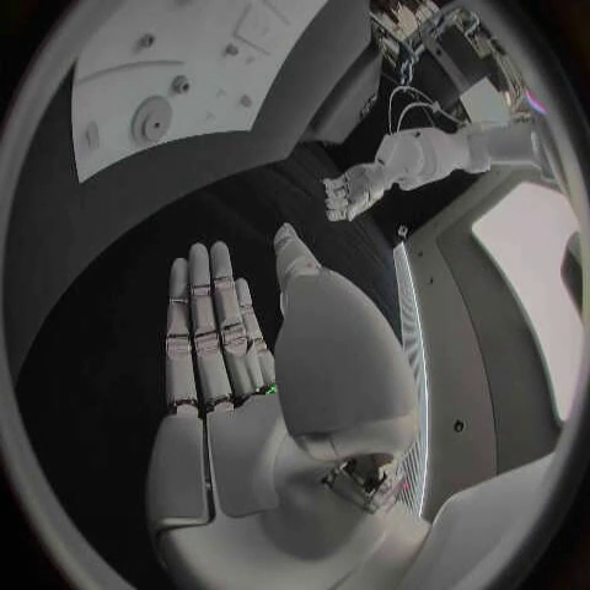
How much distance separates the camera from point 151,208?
0.242 m

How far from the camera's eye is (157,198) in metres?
0.243

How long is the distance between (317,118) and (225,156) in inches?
30.07

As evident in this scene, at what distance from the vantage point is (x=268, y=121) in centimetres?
38.1

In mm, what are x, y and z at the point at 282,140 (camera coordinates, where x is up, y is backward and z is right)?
(486, -550, -32)

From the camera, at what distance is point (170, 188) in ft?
0.851

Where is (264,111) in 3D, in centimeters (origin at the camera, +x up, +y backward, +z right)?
(38.6, -33.3, -6.7)

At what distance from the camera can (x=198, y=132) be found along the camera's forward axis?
220mm

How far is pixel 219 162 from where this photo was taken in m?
0.351

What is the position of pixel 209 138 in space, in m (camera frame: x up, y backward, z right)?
(0.257, -0.260, -0.166)

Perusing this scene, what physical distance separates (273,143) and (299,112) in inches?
5.44

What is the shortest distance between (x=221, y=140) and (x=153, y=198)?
18.3cm

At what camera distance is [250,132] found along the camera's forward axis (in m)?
0.357

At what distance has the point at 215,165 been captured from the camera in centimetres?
34.4

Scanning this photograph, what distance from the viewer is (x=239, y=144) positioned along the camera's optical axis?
361 mm
